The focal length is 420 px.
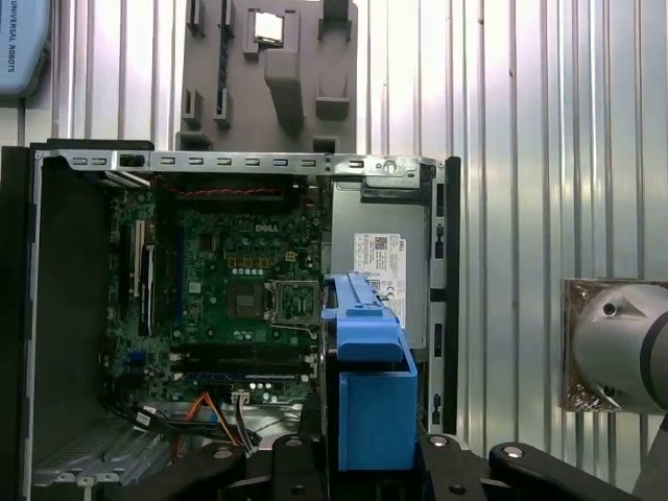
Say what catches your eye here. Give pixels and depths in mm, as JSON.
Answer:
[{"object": "disk", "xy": [367, 377], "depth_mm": 111}]

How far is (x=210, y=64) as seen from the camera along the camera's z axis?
0.490m

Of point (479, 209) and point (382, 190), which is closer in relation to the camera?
point (382, 190)

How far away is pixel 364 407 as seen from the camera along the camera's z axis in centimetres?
11.1

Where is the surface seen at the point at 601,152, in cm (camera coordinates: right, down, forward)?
(33.8, -12.8, 51.3)

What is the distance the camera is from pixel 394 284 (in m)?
0.338

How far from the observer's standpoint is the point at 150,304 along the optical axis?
403mm

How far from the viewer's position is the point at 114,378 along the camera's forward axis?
0.461 metres

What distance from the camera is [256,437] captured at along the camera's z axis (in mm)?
426

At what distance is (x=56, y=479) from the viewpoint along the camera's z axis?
32.7cm

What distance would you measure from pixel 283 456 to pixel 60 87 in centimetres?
56.5

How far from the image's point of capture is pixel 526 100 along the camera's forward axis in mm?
512

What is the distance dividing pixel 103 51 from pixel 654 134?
0.692m

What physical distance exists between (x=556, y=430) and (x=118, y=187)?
59.4 cm

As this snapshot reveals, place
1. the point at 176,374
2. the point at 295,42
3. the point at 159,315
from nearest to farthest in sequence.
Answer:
the point at 159,315 < the point at 176,374 < the point at 295,42

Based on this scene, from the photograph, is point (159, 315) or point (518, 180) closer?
point (159, 315)

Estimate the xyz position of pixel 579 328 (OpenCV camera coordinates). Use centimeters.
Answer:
(29.4, 8.6, 48.6)

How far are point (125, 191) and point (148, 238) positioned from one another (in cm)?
6.5
